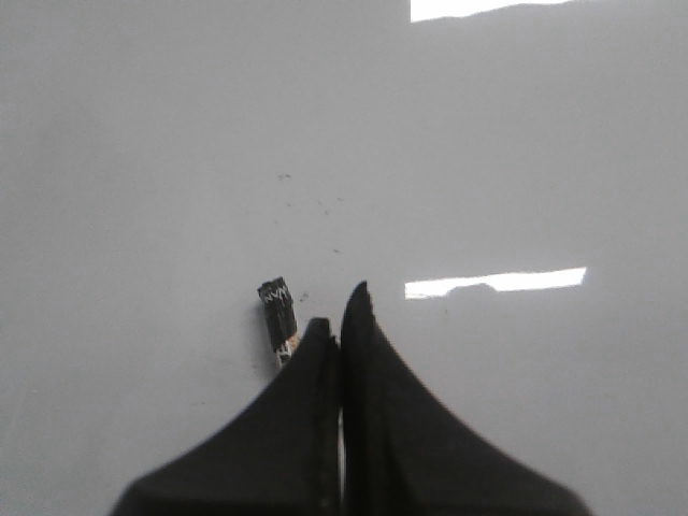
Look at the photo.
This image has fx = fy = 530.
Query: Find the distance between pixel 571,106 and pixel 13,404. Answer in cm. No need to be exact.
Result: About 46 centimetres, straight-line.
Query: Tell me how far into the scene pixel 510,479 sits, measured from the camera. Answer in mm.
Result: Maybe 63 millimetres.
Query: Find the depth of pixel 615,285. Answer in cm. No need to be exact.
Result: I'd estimate 37 centimetres.
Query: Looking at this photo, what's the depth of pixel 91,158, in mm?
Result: Depth: 409 millimetres.
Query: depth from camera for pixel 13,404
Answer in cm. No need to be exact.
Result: Its depth is about 38 centimetres.
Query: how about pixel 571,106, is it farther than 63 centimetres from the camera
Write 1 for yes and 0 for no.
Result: 0
